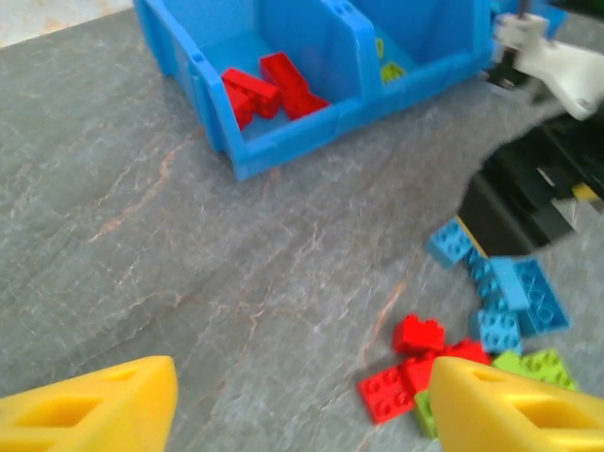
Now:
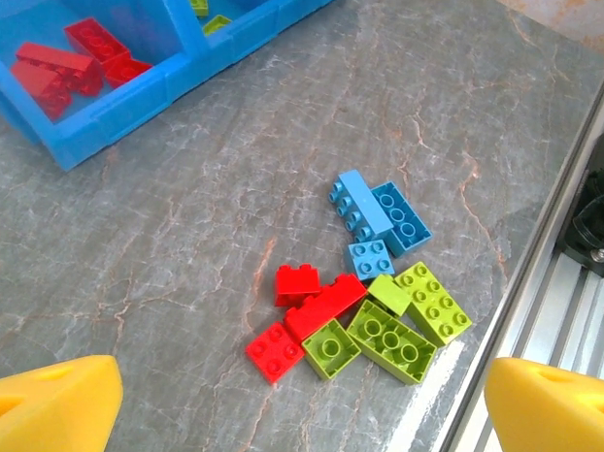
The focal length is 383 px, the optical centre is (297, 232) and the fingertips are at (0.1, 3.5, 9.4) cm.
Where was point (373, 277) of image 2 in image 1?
[498, 352]
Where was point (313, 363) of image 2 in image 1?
[420, 418]
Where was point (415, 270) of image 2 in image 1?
[545, 357]
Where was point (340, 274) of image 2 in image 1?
[464, 339]
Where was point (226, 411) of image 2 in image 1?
[328, 435]
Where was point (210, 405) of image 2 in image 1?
[315, 425]
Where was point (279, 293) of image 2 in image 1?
[404, 341]
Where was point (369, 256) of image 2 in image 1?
[498, 329]
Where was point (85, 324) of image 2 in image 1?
[226, 317]
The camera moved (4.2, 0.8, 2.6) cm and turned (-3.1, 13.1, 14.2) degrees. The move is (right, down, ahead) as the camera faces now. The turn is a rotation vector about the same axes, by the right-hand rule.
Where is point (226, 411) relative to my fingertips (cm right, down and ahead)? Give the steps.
Match in image 1: (328, 435)
Lens distortion: small
Without the rotation = (328, 435) rotated by (3.1, -13.1, -14.2) degrees = (286, 405)
Disparity in x = 286 − 226 = 60 px
Pixels from centre = 286 − 297 = -11 px
Depth = (focal length × move right − pixels from centre × move ahead) ÷ disparity = (383 × 4.2 − (-11) × 2.6) ÷ 60 = (1608.6 − (-28.6)) ÷ 60 = 1637.2 ÷ 60 = 27.3 cm
Right of the camera = (x − centre x) × depth ÷ focal length = (226 − 297) × 27.3 ÷ 383 = -5.1 cm
Down from the camera = (y − centre y) × depth ÷ focal length = (411 − 232) × 27.3 ÷ 383 = 12.8 cm
Offset = (right, down, depth) − fingertips = (-5.1, 12.8, 27.3) − (0.1, 3.5, 9.4) = (-5.2, 9.3, 17.9) cm
Between the fingers? no
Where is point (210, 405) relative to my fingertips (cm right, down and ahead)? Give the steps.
Match in image 1: (315, 425)
Lens distortion: small
Without the rotation = (315, 425) rotated by (3.1, -13.1, -14.2) degrees = (272, 401)
Disparity in x = 272 − 210 = 62 px
Pixels from centre = 272 − 297 = -25 px
Depth = (focal length × move right − pixels from centre × move ahead) ÷ disparity = (383 × 4.2 − (-25) × 2.6) ÷ 62 = (1608.6 − (-65)) ÷ 62 = 1673.6 ÷ 62 = 27.0 cm
Right of the camera ≈ -6.2 cm
Down from the camera ≈ 12.4 cm
Offset = (right, down, depth) − fingertips = (-6.2, 12.4, 27.0) − (0.1, 3.5, 9.4) = (-6.3, 8.9, 17.6) cm
Between the fingers? no
